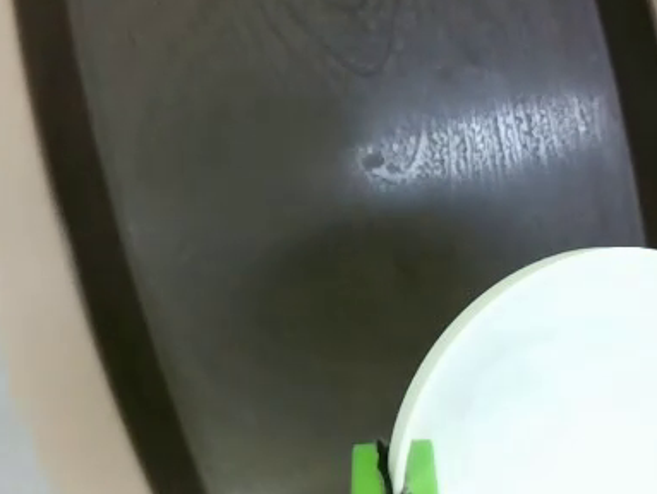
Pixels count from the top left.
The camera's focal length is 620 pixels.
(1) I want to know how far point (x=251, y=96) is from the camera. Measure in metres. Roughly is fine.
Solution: Maybe 0.28 metres.
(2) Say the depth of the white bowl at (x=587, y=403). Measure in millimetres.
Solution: It's 144 millimetres away.
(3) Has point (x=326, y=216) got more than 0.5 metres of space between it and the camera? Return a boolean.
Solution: False
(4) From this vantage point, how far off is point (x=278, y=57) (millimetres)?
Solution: That's 277 millimetres.
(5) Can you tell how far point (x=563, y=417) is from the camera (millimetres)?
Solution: Point (x=563, y=417) sits about 144 millimetres away.
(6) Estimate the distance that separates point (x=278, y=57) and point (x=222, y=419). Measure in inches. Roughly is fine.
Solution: Close to 7 inches.
